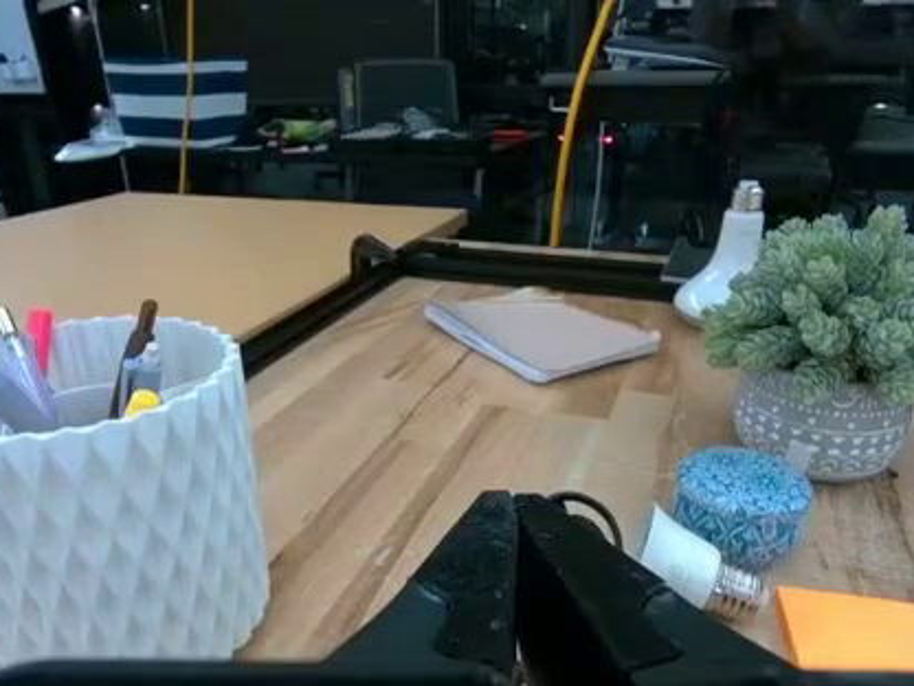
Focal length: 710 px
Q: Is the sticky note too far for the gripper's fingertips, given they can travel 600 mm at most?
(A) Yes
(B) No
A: B
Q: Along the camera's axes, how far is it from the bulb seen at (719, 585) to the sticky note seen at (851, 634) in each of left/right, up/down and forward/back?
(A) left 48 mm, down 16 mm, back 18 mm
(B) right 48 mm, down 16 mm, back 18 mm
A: B
